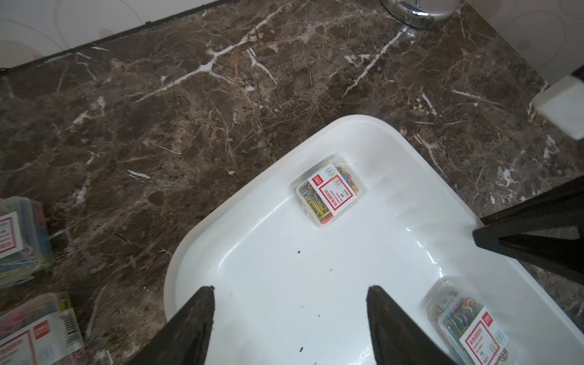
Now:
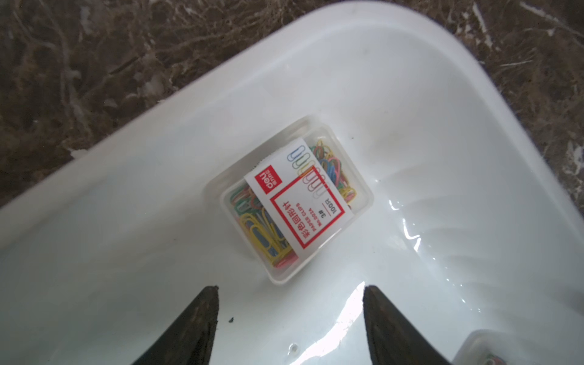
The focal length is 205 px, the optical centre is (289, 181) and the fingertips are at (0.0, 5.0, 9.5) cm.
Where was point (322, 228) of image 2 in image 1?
[342, 202]
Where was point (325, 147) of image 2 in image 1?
[342, 168]
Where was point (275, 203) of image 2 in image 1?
[320, 190]
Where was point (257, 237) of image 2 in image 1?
[312, 207]
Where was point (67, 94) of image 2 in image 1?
[227, 148]
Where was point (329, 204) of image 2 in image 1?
[345, 191]
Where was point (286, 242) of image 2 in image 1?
[326, 209]
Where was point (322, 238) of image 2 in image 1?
[343, 207]
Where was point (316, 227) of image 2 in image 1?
[340, 201]
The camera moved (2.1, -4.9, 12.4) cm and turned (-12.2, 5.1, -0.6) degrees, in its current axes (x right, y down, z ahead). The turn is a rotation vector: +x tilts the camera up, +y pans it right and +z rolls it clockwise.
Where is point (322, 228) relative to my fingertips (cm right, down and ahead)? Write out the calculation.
Same point in image 1: (342, 202)
Lens distortion: small
Corrected for the turn = (342, 202) rotated by (12.2, -5.1, 0.6) degrees = (323, 159)
Shift in y = 159 - 228 = -69 px
Pixels from centre = 159 - 181 = -22 px
Depth = (focal length * move down - pixels from centre * move ahead) / shift = (205 * (-4.9) - (-22) * 12.4) / (-69) = (-1004.5 - (-272.8)) / (-69) = -731.7 / (-69) = 10.6 cm
Right of the camera = (x - centre x) * depth / focal length = (322 - 289) * 10.6 / 205 = 1.7 cm
Down from the camera = (y - centre y) * depth / focal length = (228 - 181) * 10.6 / 205 = 2.4 cm
Offset = (right, down, depth) - fingertips = (1.7, 2.4, 10.6) - (0.0, 5.0, 9.5) = (1.7, -2.6, 1.1) cm
Between the fingers? no
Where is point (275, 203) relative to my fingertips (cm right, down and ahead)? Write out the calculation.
Same point in image 1: (320, 190)
Lens distortion: small
Corrected for the turn = (320, 190) rotated by (12.2, -5.1, 0.6) degrees = (302, 146)
Shift in y = 146 - 203 = -57 px
Pixels from centre = 146 - 181 = -35 px
Depth = (focal length * move down - pixels from centre * move ahead) / shift = (205 * (-4.9) - (-35) * 12.4) / (-57) = (-1004.5 - (-434)) / (-57) = -570.5 / (-57) = 10.0 cm
Right of the camera = (x - centre x) * depth / focal length = (275 - 289) * 10.0 / 205 = -0.7 cm
Down from the camera = (y - centre y) * depth / focal length = (203 - 181) * 10.0 / 205 = 1.1 cm
Offset = (right, down, depth) - fingertips = (-0.7, 1.1, 10.0) - (0.0, 5.0, 9.5) = (-0.7, -3.9, 0.5) cm
Between the fingers? no
